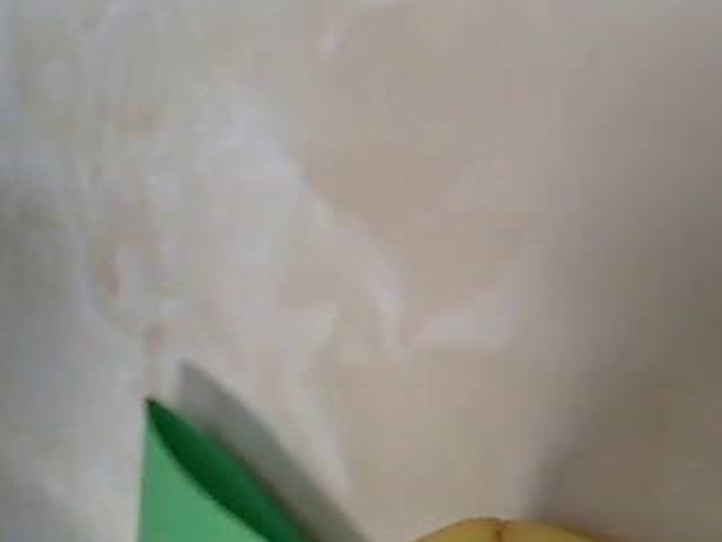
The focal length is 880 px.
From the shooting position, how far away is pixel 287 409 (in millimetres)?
130

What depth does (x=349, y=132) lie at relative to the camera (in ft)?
0.367

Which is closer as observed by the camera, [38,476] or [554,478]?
[554,478]

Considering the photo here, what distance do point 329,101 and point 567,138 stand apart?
0.128 feet

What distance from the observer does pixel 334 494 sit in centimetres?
12.3

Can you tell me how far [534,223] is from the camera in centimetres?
9.0

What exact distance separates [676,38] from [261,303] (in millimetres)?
76

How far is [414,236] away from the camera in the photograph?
10.4 centimetres

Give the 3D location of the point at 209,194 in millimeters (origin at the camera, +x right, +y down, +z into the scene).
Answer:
(-23, -12, 140)

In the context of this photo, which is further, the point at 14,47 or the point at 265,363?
the point at 14,47

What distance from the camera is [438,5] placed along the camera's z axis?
3.83 inches

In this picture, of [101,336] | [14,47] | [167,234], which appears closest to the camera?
[167,234]

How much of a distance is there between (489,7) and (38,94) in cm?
12.8

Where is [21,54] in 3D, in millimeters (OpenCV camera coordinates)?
(-72, -46, 196)

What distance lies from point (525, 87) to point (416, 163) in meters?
0.019

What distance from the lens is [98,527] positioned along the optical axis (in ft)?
0.618

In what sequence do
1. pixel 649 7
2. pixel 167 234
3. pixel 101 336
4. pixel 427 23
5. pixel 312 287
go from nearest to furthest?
pixel 649 7
pixel 427 23
pixel 312 287
pixel 167 234
pixel 101 336

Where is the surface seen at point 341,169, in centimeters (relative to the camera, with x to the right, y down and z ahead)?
(-0.2, -1.3, 11.4)

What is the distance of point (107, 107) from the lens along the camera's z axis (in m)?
0.166

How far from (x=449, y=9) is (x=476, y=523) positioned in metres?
0.055

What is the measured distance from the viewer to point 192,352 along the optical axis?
5.91 inches

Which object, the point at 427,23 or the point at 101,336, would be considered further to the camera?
the point at 101,336

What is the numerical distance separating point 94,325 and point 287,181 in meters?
0.074
